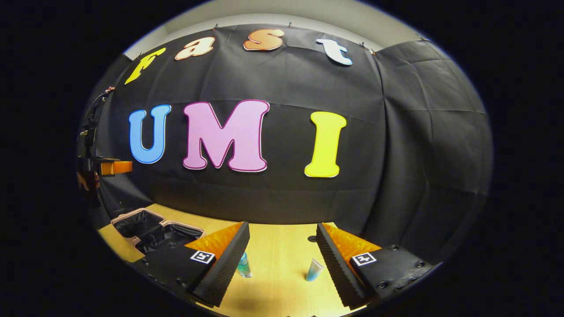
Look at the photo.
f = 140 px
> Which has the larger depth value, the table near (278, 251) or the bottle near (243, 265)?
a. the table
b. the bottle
a. the table
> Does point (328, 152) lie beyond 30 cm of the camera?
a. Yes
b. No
a. Yes
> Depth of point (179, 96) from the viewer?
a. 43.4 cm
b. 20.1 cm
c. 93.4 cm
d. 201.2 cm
a. 43.4 cm
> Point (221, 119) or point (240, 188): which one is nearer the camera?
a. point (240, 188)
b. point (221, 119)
b. point (221, 119)
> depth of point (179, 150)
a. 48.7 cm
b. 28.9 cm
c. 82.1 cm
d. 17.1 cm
a. 48.7 cm
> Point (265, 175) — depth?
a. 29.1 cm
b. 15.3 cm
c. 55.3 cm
c. 55.3 cm
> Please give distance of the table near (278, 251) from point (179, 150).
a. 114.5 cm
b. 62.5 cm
b. 62.5 cm
